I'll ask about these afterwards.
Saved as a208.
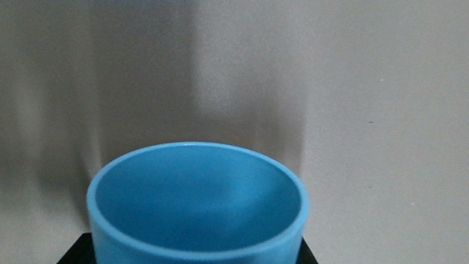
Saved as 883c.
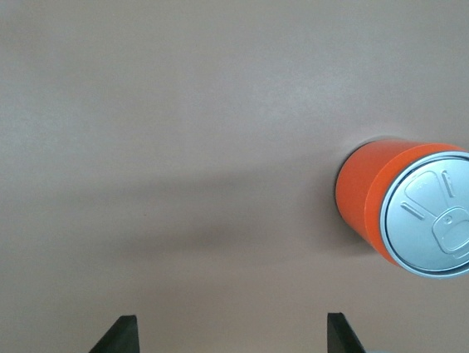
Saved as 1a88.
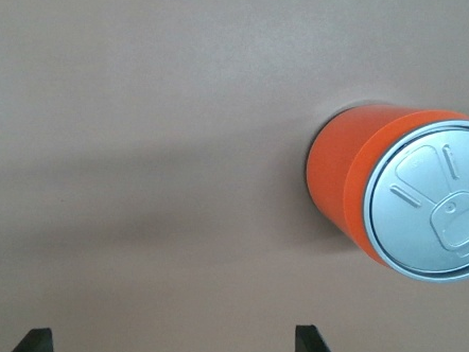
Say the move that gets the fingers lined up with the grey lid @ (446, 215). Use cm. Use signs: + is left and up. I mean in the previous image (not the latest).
(-25.3, 1.5)

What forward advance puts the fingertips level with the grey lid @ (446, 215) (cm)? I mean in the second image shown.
23.4

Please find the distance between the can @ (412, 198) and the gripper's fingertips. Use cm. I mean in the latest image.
32.2

